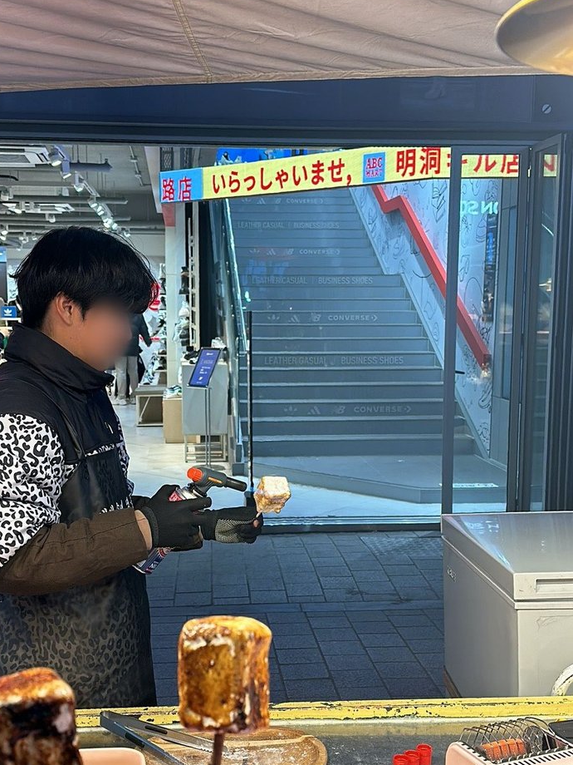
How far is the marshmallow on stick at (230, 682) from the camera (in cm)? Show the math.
Opposite edges: (225, 615), (225, 735)
True size ~ 9.6 cm
Size in the image = 735 - 615 = 120 px
Focal length ~ 850 px
Distance from the camera = focal length * true size / size in the image = 850 * 9.6 / 120 = 68.0 cm
